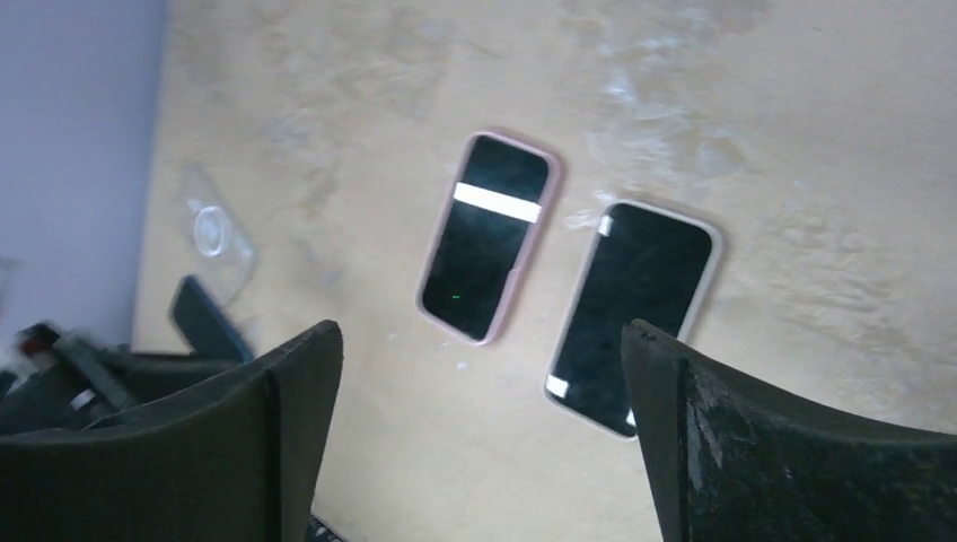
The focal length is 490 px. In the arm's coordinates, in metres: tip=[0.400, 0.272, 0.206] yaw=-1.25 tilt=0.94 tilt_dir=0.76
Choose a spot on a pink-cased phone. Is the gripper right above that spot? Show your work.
Pink-cased phone: at (493, 132)
Going straight down, the gripper lands at: (633, 283)
Offset right in the picture ≈ -0.102 m
Offset up in the picture ≈ 0.106 m
Picture right, in the arm's axes = (cos(yaw), sin(yaw)) = (cos(-1.25), sin(-1.25)) = (0.315, -0.949)
Picture up, in the arm's axes = (-sin(yaw), cos(yaw)) = (0.949, 0.315)
Move = offset right × picture right + offset up × picture up = -0.102 × (0.315, -0.949) + 0.106 × (0.949, 0.315) = (0.068, 0.130) m
New position = tip + move = (0.400, 0.272) + (0.068, 0.130) = (0.468, 0.402) m
Length of the move = √(0.068² + 0.130²) = 0.147 m
Lined up (within 0.02 m)? 0.147 ≥ 0.02, so no
